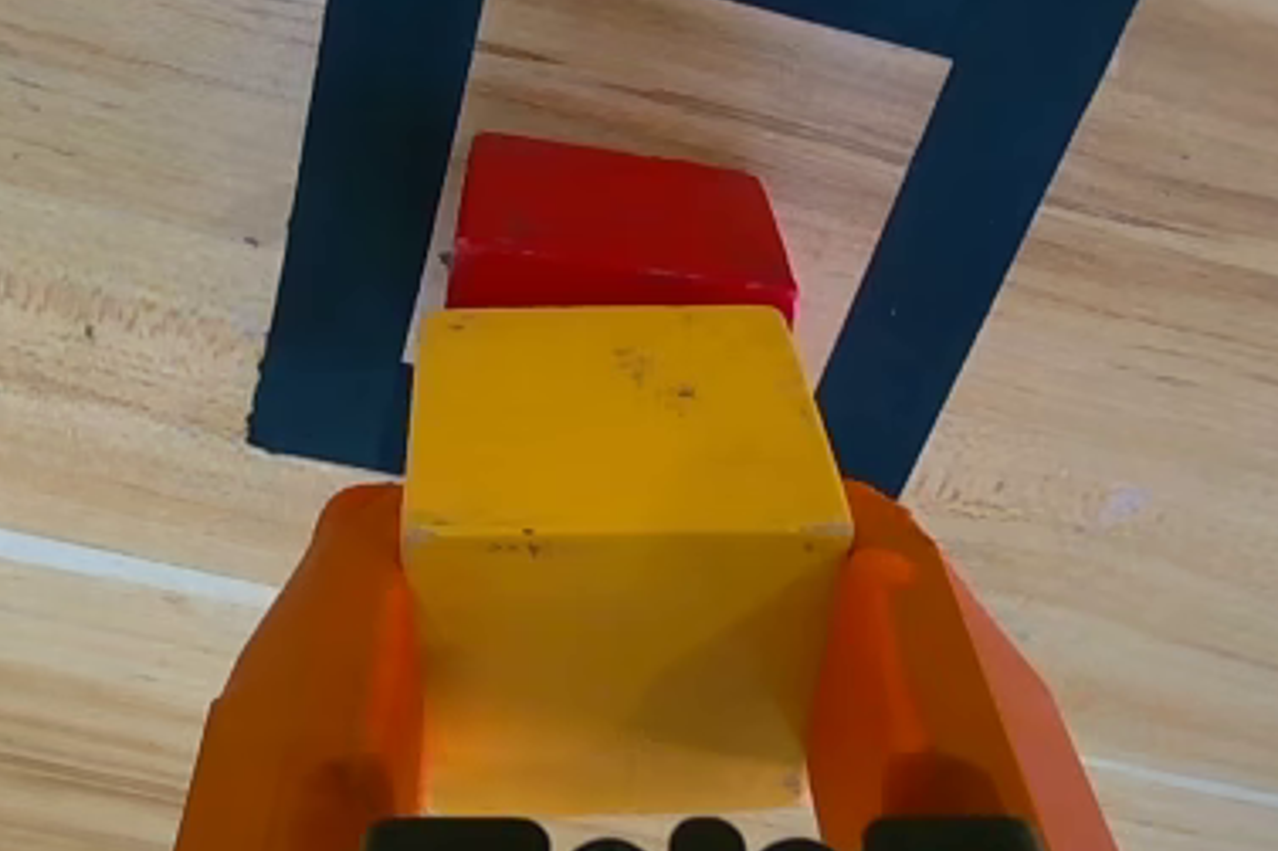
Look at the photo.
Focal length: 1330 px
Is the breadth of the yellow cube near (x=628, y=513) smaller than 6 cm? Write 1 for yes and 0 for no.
1
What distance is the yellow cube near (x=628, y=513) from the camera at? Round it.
12 cm
